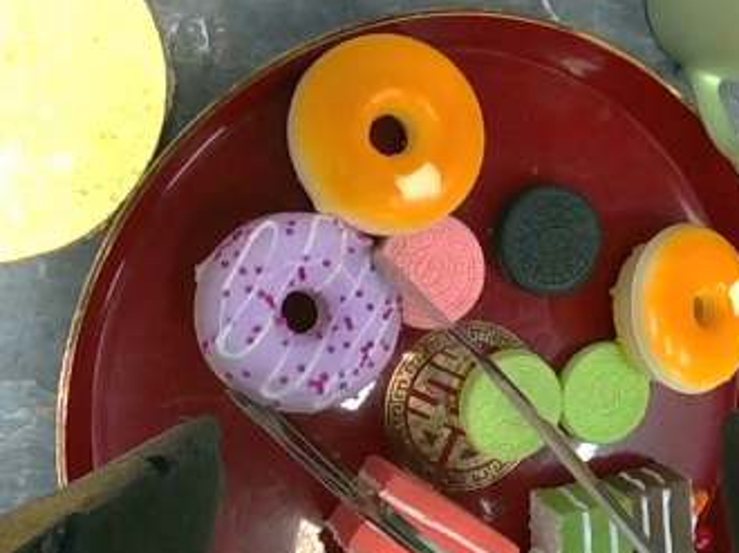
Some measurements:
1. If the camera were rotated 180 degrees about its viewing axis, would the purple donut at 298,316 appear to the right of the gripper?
Yes
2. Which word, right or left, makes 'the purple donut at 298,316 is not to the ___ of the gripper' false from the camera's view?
Left
